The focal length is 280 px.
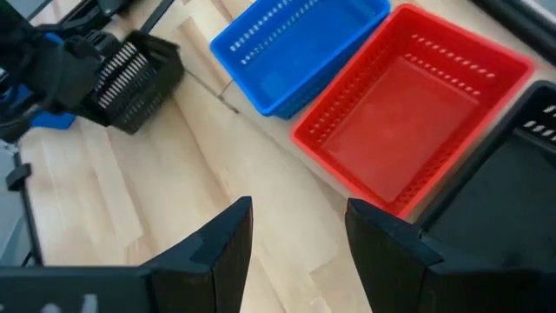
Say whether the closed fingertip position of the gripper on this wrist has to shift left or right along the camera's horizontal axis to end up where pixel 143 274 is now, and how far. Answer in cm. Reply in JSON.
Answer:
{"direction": "left", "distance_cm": 2.7}

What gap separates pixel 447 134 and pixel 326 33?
180 millimetres

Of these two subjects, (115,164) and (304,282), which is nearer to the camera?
(304,282)

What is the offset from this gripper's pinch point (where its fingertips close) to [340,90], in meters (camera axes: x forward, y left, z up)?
(0.154, -0.048, 0.081)

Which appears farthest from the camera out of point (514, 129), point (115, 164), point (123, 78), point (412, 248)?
point (115, 164)

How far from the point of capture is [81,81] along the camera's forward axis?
31.6 cm

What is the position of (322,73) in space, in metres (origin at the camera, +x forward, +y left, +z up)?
(0.273, -0.045, 0.082)

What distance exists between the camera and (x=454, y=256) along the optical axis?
0.063m

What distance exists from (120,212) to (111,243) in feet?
0.157

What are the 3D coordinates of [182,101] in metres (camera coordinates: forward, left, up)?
(0.452, 0.152, 0.092)

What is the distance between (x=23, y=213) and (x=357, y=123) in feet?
1.962

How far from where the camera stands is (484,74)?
0.240m

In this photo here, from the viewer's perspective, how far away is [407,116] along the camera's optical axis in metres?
0.284

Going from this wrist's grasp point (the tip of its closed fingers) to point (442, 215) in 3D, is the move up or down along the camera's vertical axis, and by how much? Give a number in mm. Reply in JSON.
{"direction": "down", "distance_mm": 31}

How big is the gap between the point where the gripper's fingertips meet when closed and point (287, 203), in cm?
25.1

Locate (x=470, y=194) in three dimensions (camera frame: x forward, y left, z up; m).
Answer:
(0.246, -0.170, -0.031)

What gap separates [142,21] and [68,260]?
44.0 cm

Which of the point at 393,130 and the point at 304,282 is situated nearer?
the point at 393,130

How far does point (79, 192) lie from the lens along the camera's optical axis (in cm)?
47.5

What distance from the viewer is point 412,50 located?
280mm

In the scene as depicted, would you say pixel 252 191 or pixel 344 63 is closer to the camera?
pixel 344 63

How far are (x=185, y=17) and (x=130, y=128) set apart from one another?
22.7 centimetres

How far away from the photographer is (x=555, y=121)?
227 millimetres

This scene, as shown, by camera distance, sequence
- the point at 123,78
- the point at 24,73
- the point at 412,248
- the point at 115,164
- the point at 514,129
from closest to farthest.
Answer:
the point at 412,248, the point at 514,129, the point at 24,73, the point at 123,78, the point at 115,164

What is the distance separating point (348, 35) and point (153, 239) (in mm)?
380

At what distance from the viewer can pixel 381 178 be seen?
28.0 centimetres

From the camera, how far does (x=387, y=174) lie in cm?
28.0
